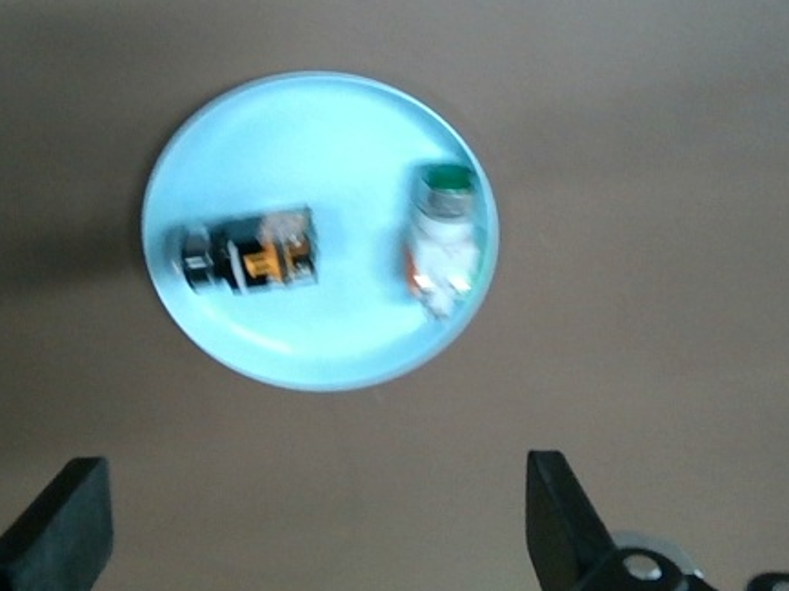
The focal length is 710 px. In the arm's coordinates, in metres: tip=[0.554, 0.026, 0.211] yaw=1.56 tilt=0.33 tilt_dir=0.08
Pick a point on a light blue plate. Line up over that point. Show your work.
Light blue plate: pixel (309, 130)
Where the gripper would land: (333, 148)
Offset right in the picture: about -0.011 m
Offset up in the picture: about 0.010 m
Picture right, in the arm's axes = (cos(yaw), sin(yaw)) = (cos(1.56), sin(1.56)) = (0.011, 1.000)
Picture up, in the arm's axes = (-sin(yaw), cos(yaw)) = (-1.000, 0.011)
Move = offset right * picture right + offset up * picture up = -0.011 * (0.011, 1.000) + 0.010 * (-1.000, 0.011) = (-0.010, -0.011) m
Target = tip + move = (0.554, 0.026) + (-0.010, -0.011) = (0.544, 0.015) m
Distance to move = sqrt((-0.010)^2 + (-0.011)^2) = 0.015 m
Lined up to begin with (within 0.02 m)? 0.015 < 0.02, so yes
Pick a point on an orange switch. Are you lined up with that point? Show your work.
Orange switch: pixel (253, 253)
Where the gripper would land: (333, 148)
Offset right in the picture: about -0.042 m
Offset up in the picture: about -0.045 m
Picture right, in the arm's axes = (cos(yaw), sin(yaw)) = (cos(1.56), sin(1.56)) = (0.011, 1.000)
Picture up, in the arm's axes = (-sin(yaw), cos(yaw)) = (-1.000, 0.011)
Move = offset right * picture right + offset up * picture up = -0.042 * (0.011, 1.000) + (-0.045) * (-1.000, 0.011) = (0.045, -0.042) m
Target = tip + move = (0.554, 0.026) + (0.045, -0.042) = (0.599, -0.016) m
Distance to move = sqrt(0.045^2 + (-0.042)^2) = 0.062 m
Lined up (within 0.02 m)? 0.062 >= 0.02, so no
